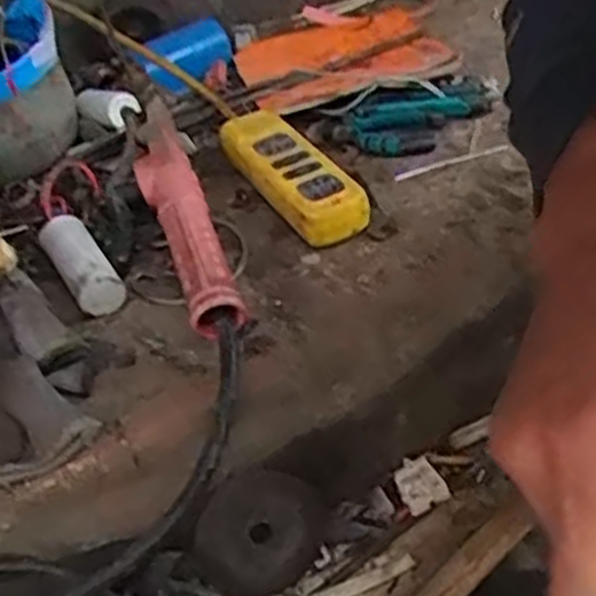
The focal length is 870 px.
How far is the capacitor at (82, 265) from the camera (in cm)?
66.6
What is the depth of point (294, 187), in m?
0.706
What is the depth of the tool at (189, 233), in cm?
69.7
